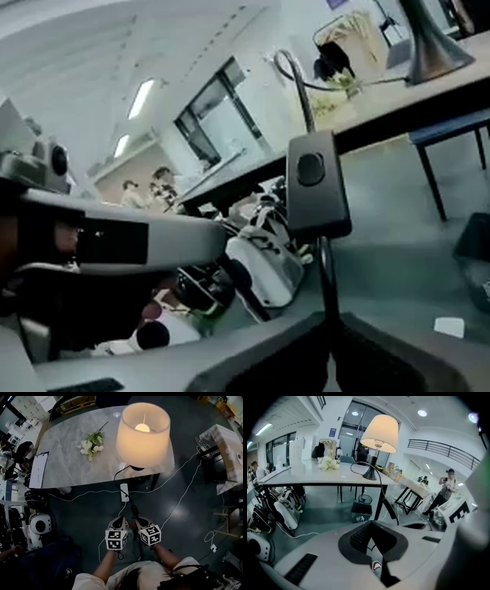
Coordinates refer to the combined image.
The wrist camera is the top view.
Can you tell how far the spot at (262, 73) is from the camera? 3.723 m
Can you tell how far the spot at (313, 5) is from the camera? 2.764 m
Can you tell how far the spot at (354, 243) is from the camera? 1.153 m
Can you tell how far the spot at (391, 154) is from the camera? 1.704 m
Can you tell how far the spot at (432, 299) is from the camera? 0.592 m
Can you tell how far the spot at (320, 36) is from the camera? 2.752 m
